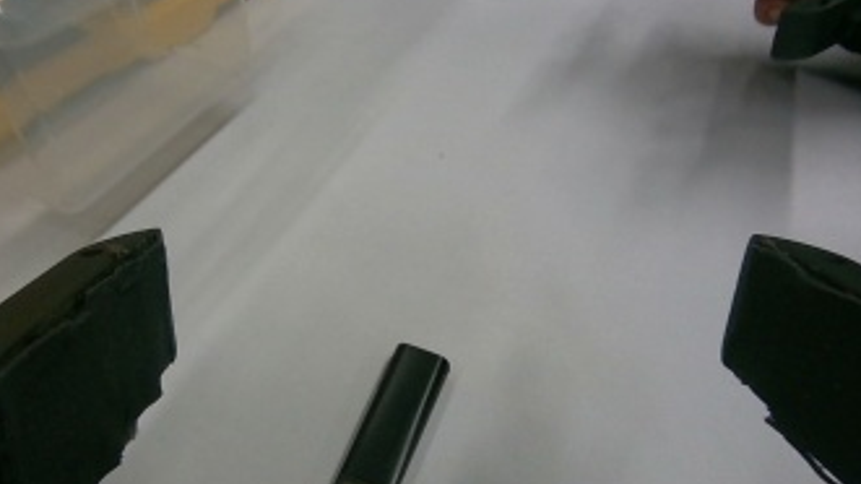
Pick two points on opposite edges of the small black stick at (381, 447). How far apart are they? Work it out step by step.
True size ≈ 1.7 cm
Endpoints: (354, 435), (408, 460)
Apparent size = √((408 − 354)² + (460 − 435)²) = 60 px
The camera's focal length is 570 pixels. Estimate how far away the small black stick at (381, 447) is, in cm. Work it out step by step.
Depth = focal length × true size ÷ apparent size = 570 × 1.7 ÷ 60 = 16.1 cm
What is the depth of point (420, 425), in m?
0.165
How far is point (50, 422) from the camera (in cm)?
6.4
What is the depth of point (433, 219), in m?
0.232
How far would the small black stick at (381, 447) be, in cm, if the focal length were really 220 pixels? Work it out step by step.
Depth = focal length × true size ÷ apparent size = 220 × 1.7 ÷ 60 = 6.2 cm
